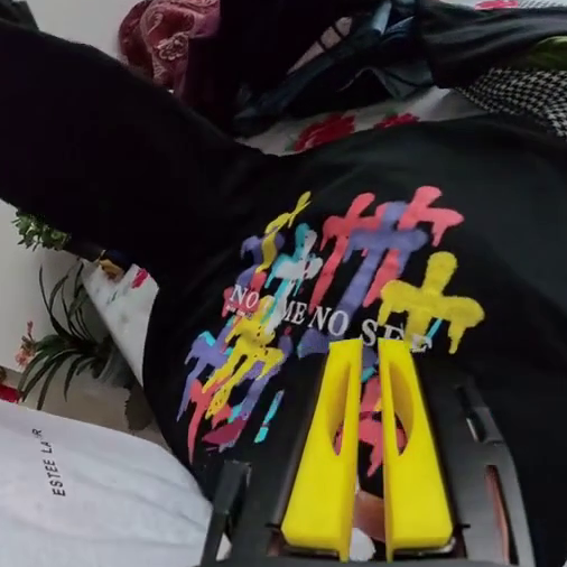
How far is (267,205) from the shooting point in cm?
62.1

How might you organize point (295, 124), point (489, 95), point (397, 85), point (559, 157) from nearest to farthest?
point (559, 157) → point (489, 95) → point (397, 85) → point (295, 124)

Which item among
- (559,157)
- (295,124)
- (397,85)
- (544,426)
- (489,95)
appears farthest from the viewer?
(295,124)

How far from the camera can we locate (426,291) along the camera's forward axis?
340 millimetres

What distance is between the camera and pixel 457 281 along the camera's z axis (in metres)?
0.321

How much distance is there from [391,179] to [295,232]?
17.9 cm

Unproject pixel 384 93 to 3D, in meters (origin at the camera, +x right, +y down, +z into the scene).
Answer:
(0.228, -0.493, 0.709)

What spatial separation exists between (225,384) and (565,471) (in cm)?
48.3

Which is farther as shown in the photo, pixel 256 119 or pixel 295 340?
pixel 256 119

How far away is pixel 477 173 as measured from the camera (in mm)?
385

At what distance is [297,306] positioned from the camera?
466 millimetres

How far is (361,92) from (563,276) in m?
0.701

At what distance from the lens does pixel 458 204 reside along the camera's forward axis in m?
0.371

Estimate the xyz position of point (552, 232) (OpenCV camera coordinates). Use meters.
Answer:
(0.315, -0.080, 0.287)

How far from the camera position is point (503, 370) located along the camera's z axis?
258mm

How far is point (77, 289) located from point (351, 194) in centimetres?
190.2

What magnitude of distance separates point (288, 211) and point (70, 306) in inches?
69.23

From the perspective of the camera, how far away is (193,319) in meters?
0.624

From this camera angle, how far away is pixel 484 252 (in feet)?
1.034

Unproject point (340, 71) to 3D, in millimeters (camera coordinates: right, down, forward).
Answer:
(112, -537, 702)

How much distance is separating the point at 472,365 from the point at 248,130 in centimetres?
104.6

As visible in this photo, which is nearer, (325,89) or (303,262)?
(303,262)
